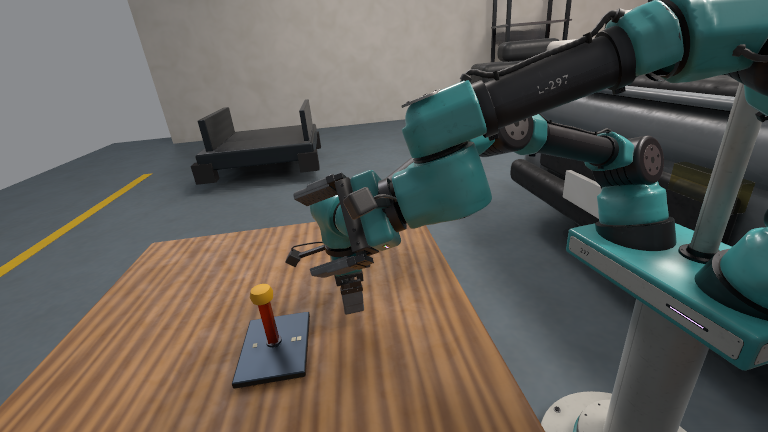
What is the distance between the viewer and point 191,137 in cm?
713.6

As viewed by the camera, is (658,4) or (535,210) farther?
(535,210)

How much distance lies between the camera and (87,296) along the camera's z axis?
2.44 meters

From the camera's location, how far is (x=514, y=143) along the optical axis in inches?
28.68

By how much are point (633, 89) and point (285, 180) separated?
3.61 meters

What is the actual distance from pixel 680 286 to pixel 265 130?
16.584ft

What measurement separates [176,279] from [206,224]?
2699 millimetres

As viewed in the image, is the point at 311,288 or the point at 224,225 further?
the point at 224,225

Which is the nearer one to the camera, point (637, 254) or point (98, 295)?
point (637, 254)

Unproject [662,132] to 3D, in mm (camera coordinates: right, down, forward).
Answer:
(1155, -346, 1515)

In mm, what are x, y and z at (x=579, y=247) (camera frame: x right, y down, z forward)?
(552, 89, 1031)

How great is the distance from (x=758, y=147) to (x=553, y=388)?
112.1 cm

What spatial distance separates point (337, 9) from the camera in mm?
6616

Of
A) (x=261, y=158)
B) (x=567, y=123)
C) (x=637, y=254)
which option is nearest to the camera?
(x=637, y=254)

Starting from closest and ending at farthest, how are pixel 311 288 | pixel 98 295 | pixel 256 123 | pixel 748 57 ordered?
pixel 748 57 < pixel 311 288 < pixel 98 295 < pixel 256 123

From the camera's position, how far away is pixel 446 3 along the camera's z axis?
6.83 metres

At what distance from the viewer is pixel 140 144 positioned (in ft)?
24.06

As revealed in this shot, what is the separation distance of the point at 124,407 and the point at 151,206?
3.98 m

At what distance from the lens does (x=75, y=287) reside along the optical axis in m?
2.56

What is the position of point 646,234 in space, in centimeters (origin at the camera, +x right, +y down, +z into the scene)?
(66.0, 4.7, 91.9)

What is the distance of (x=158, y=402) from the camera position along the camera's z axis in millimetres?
590

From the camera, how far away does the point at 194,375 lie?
636mm

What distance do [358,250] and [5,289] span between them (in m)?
3.47
